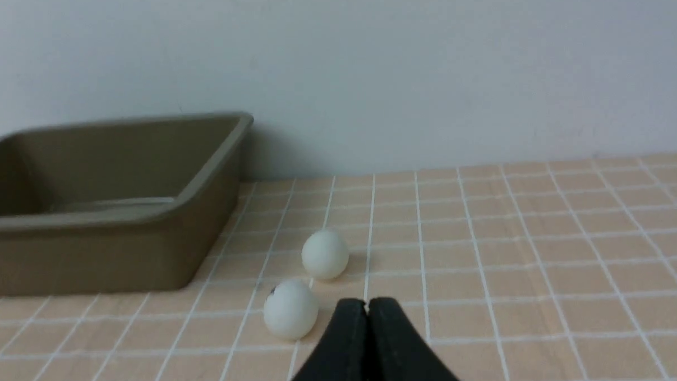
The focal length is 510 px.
Input: How far into the scene is pixel (569, 212), counting from the camera, in m?
Output: ~0.483 meters
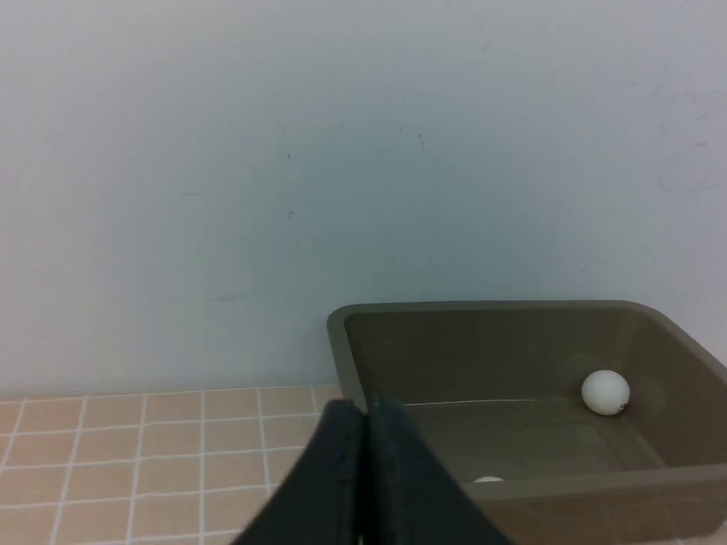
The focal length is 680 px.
Input: How far into the scene is pixel (291, 438), counting from the camera, in m?
Output: ~0.554 meters
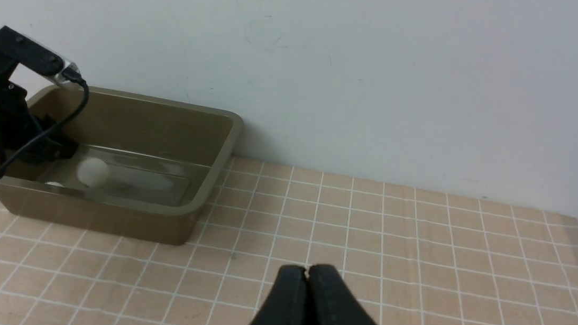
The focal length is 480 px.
Input: How far into the scene is pixel (104, 112), counting from the camera, in m?
Output: ~0.733 meters
